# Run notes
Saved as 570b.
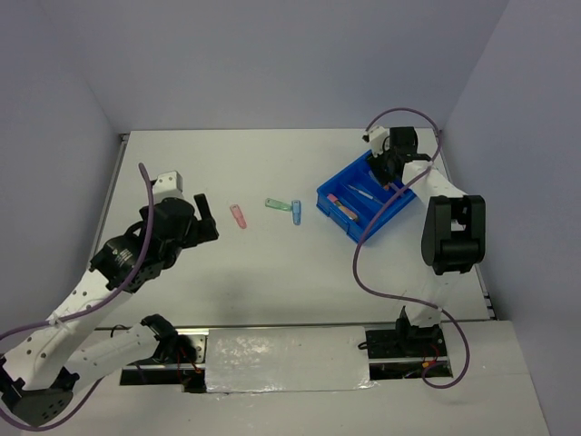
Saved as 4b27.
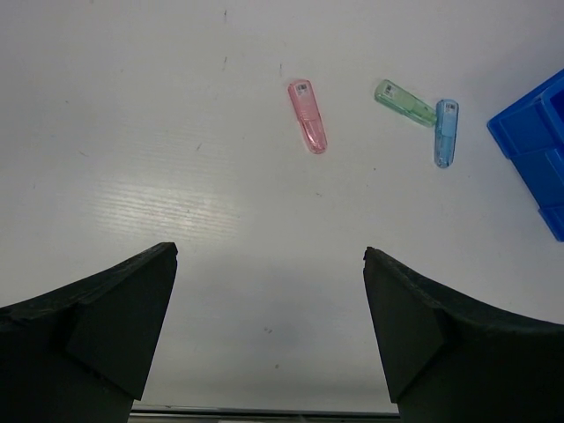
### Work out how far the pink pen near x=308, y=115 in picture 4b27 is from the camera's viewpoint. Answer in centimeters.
39.1 centimeters

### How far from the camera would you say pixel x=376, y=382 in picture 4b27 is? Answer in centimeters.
39.2 centimeters

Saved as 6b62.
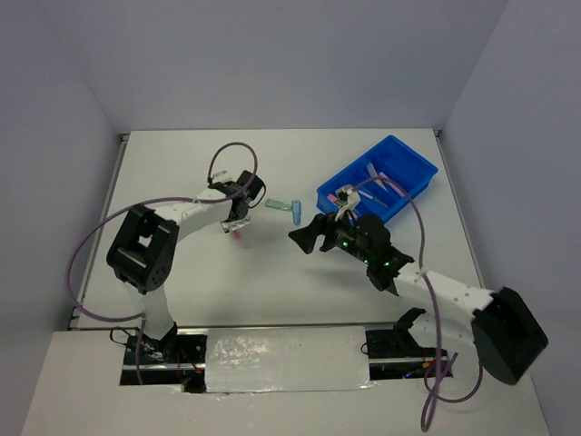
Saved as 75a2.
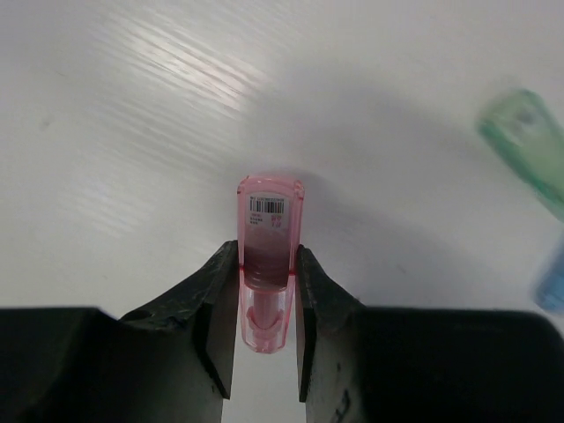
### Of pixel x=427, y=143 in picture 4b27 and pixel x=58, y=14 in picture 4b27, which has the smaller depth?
pixel x=58, y=14 in picture 4b27

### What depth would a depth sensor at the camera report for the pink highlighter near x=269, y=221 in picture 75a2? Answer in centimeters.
13.1 centimeters

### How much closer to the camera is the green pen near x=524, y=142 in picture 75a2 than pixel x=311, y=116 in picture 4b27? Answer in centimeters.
22.2 centimeters

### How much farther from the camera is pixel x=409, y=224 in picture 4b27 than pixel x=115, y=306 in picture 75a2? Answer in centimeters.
21.1 centimeters

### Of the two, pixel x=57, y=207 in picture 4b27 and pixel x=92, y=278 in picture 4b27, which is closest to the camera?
pixel x=92, y=278 in picture 4b27

